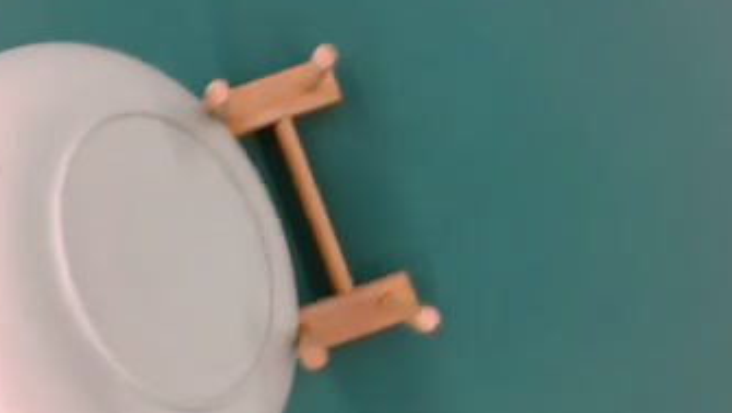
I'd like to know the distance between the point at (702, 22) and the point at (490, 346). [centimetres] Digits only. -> 19.4
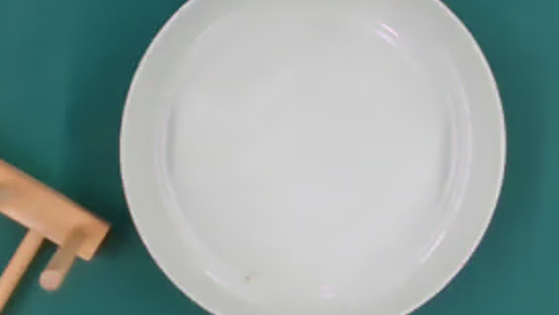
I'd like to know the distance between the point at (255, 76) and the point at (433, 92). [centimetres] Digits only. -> 9.7
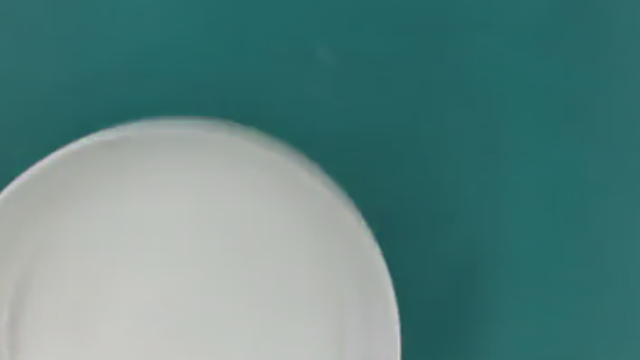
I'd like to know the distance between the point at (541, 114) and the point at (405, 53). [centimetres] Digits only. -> 7.9
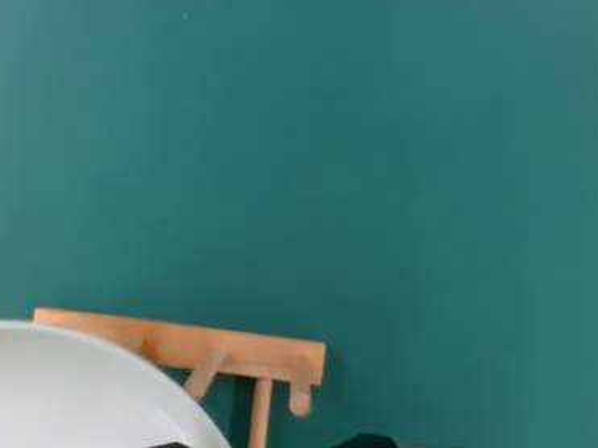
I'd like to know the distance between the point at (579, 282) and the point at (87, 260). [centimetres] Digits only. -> 25.5
